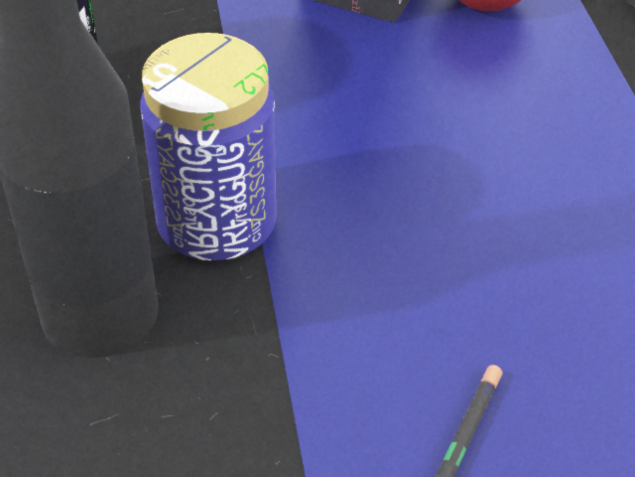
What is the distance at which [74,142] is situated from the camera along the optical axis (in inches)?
17.58

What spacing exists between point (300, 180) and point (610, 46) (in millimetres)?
241

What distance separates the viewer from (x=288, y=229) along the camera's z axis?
1.994 ft

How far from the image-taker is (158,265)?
58.9cm

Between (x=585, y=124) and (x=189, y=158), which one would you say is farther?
(x=585, y=124)

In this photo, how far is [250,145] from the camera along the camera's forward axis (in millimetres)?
535

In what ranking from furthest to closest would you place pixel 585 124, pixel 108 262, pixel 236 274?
pixel 585 124 → pixel 236 274 → pixel 108 262

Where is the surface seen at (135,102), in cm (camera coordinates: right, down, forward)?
(-11.2, -8.4, 68.0)

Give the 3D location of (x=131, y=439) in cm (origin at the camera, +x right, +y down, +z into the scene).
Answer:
(-8.7, 9.4, 51.5)

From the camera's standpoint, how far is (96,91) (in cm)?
44.6

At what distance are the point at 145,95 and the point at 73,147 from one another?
90mm

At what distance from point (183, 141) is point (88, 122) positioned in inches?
3.26

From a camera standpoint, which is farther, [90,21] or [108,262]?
[90,21]

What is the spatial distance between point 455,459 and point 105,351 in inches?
7.05

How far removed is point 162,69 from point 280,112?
15.3 centimetres

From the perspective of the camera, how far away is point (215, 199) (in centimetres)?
55.0

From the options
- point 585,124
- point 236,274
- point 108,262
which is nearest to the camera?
point 108,262

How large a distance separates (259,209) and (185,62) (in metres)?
0.087

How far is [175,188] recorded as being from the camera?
550mm

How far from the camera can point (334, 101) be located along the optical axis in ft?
2.238

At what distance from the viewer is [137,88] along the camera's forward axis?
0.689 meters

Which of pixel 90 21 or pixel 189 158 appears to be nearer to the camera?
pixel 189 158

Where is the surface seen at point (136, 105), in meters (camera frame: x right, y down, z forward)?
(-0.112, -0.082, 0.678)
